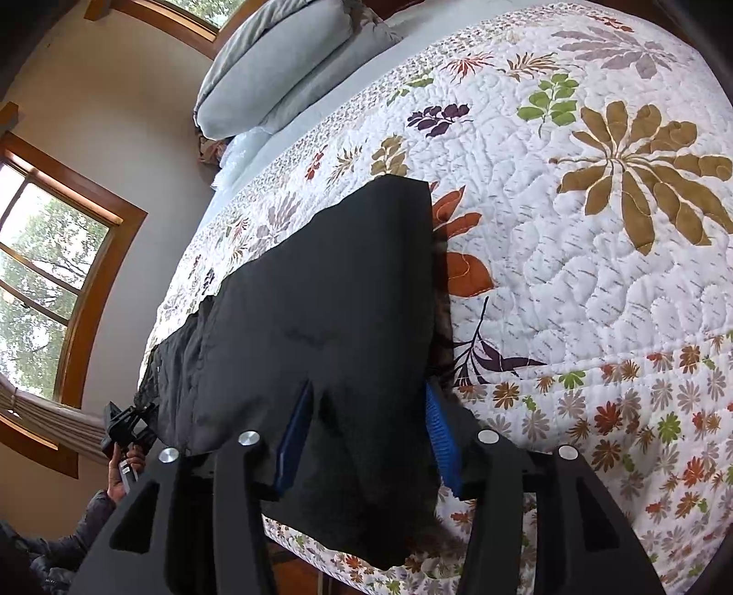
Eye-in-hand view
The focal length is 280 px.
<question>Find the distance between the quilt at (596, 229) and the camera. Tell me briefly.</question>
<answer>3.9 in from the camera.</answer>
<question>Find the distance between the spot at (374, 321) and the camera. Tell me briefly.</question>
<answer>5.2 in from the camera.</answer>
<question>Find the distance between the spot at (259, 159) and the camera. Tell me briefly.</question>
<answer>32.2 in from the camera.</answer>
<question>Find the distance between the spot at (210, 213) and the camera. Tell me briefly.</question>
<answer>40.6 in from the camera.</answer>
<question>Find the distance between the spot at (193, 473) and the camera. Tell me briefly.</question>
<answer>2.5 in from the camera.</answer>
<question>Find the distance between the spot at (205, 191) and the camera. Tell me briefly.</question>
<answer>66.5 in from the camera.</answer>
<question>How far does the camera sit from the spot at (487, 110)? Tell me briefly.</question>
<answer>About 7.2 in.</answer>
